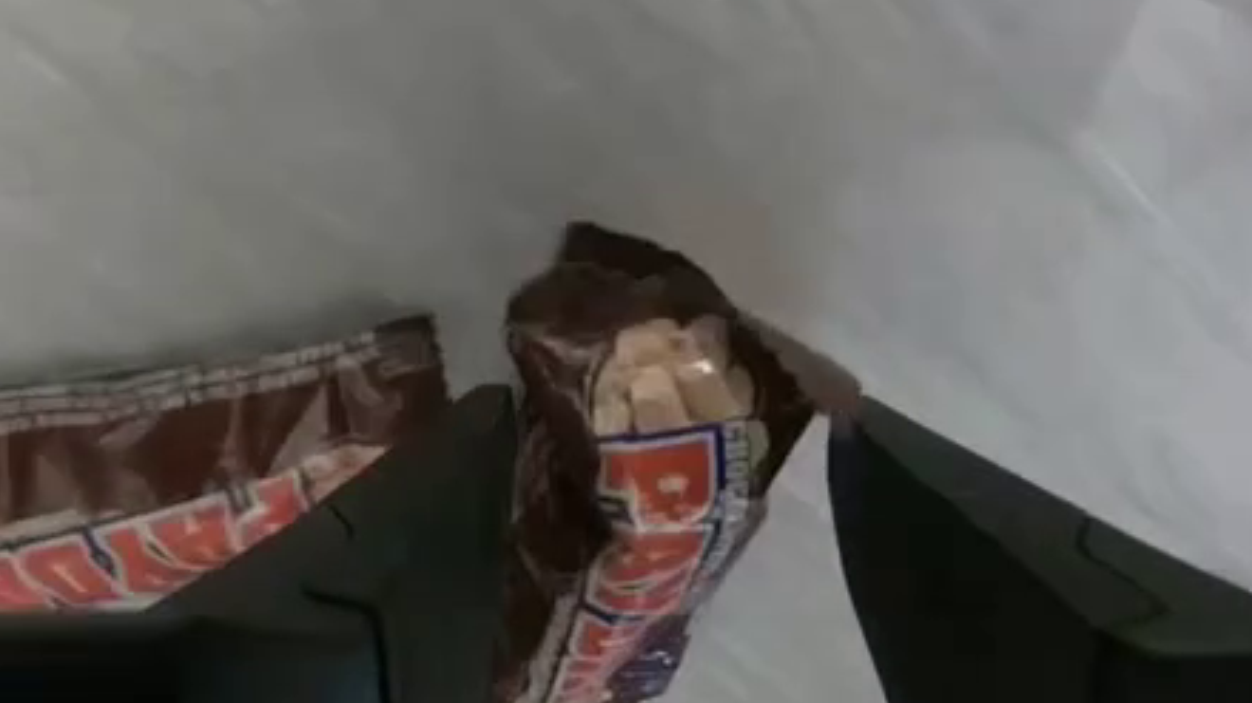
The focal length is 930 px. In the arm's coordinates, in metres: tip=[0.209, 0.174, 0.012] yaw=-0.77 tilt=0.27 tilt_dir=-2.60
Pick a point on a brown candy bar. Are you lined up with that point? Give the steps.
Brown candy bar: pixel (630, 479)
Spot straight below the gripper: (681, 422)
Offset right in the image ≈ -0.006 m
Offset up in the image ≈ 0.004 m
Image right, in the arm's axes = (cos(yaw), sin(yaw)) = (cos(-0.77), sin(-0.77)) = (0.718, -0.696)
Image up, in the arm's axes = (-sin(yaw), cos(yaw)) = (0.696, 0.718)
Move = offset right × image right + offset up × image up = -0.006 × (0.718, -0.696) + 0.004 × (0.696, 0.718) = (-0.002, 0.007) m
New position = tip + move = (0.209, 0.174) + (-0.002, 0.007) = (0.207, 0.181) m
Length of the move = √((-0.002)² + 0.007²) = 0.007 m
Lined up (within 0.02 m)? 0.007 < 0.02, so yes
